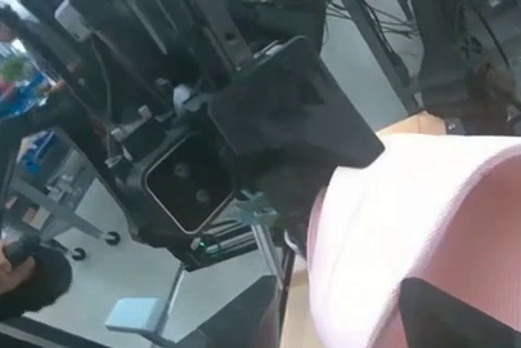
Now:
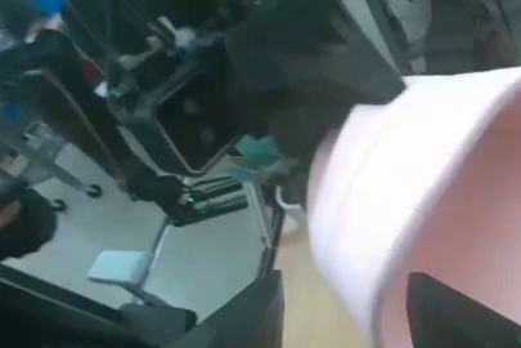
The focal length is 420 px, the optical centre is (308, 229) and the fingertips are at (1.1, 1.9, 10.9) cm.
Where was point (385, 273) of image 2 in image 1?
[378, 330]
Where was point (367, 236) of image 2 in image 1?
[361, 295]
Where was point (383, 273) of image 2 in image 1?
[377, 330]
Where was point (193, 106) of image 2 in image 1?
[184, 169]
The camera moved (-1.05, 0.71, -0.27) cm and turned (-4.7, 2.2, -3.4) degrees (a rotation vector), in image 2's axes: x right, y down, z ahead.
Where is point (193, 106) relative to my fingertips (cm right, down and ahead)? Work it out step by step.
Match in image 1: (184, 169)
Lens distortion: small
Without the rotation = (184, 169) rotated by (4.7, -2.2, 3.4) degrees = (169, 124)
Shift in x = 169 − 193 = -24 px
Pixels from centre = 169 − 308 = -139 px
Depth = (focal length × move right − pixels from centre × move ahead) ÷ shift = (420 × (-1.05) − (-139) × (-0.27)) ÷ (-24) = (-441 − 37.53) ÷ (-24) = -478.53 ÷ (-24) = 19.9 cm
Right of the camera = (x − centre x) × depth ÷ focal length = (193 − 308) × 19.9 ÷ 420 = -5.4 cm
Down from the camera = (y − centre y) × depth ÷ focal length = (106 − 229) × 19.9 ÷ 420 = -5.8 cm
Offset = (right, down, depth) − fingertips = (-5.4, -5.8, 19.9) − (1.1, 1.9, 10.9) = (-6.5, -7.7, 9.0) cm
Would the fingertips close on that exact spot? no
